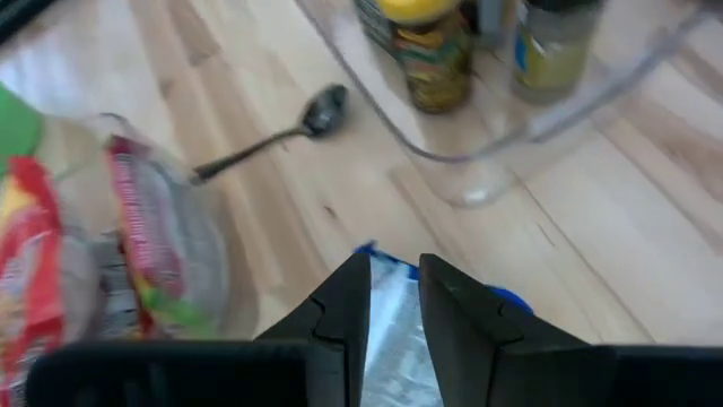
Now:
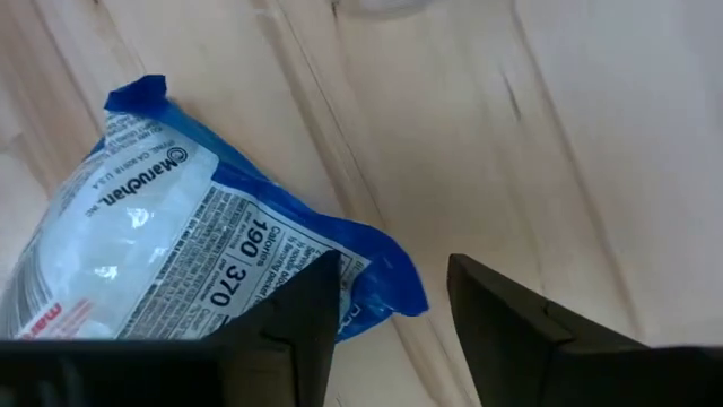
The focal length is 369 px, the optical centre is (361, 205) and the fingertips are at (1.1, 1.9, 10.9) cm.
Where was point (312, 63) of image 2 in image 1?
[443, 228]
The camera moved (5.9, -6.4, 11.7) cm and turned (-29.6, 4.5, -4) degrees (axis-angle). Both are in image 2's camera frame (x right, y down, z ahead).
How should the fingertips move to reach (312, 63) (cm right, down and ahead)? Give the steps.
Match in image 1: (443, 228)
Lens distortion: small
Without the rotation = (443, 228) rotated by (29.6, -4.5, 4) degrees = (425, 32)
Parallax in x = 425 - 312 = 113 px
Pixels from centre = 425 - 361 = 64 px
Depth = (focal length · move right - pixels from centre · move ahead) / parallax = (369 · 5.9 - 64 · 11.7) / 113 = (2177.1 - 748.8) / 113 = 1428.3 / 113 = 12.6 cm
Right of the camera = (x - centre x) · depth / focal length = (312 - 361) · 12.6 / 369 = -1.7 cm
Down from the camera = (y - centre y) · depth / focal length = (63 - 205) · 12.6 / 369 = -4.8 cm
From the fingertips = (right, down, depth) - fingertips = (-1.7, -4.8, 12.6) - (1.1, 1.9, 10.9) = (-2.8, -6.7, 1.7) cm
If I closed now, would that point be between the fingertips? no
